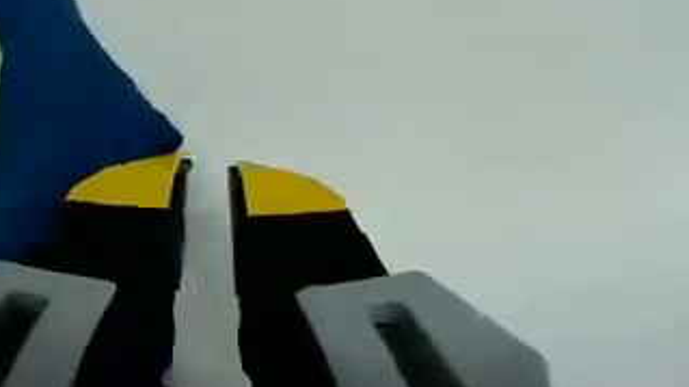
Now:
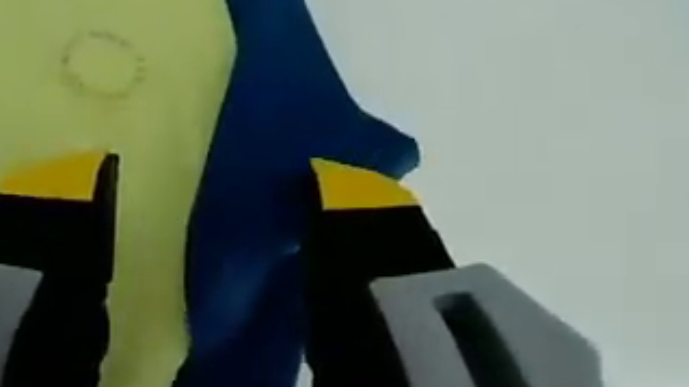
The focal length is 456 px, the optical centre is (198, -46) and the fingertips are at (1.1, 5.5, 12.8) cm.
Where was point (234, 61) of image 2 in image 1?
[0, 73]
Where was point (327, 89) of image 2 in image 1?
[90, 65]
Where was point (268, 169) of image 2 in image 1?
[49, 162]
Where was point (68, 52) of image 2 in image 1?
out of view
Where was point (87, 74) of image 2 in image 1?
out of view
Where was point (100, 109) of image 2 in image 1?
out of view
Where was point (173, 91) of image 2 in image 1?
out of view
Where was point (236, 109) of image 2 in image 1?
[7, 116]
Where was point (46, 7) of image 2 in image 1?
out of view
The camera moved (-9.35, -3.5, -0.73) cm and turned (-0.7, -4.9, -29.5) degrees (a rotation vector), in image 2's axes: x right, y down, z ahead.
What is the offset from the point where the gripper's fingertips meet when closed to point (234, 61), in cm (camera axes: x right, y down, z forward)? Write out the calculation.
Same point in image 1: (0, 73)
Lens distortion: too large to triangulate
Estimated depth ~ 18.2 cm
Right of the camera = (x - centre x) * depth / focal length = (234 - 198) * 18.2 / 456 = 1.4 cm
Down from the camera = (y - centre y) * depth / focal length = (61 - (-46)) * 18.2 / 456 = 4.3 cm
Offset = (right, down, depth) - fingertips = (1.4, 4.3, 18.2) - (1.1, 5.5, 12.8) = (0.3, -1.2, 5.4) cm
If I closed now, would that point be between the fingertips? no
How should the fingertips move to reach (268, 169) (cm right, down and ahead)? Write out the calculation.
Same point in image 1: (49, 162)
Lens distortion: too large to triangulate
Estimated depth ~ 14.7 cm
Right of the camera ~ 2.5 cm
Down from the camera ~ 7.6 cm
Offset = (right, down, depth) - fingertips = (2.5, 7.6, 14.7) - (1.1, 5.5, 12.8) = (1.4, 2.1, 1.9) cm
If I closed now, would that point be between the fingertips? no
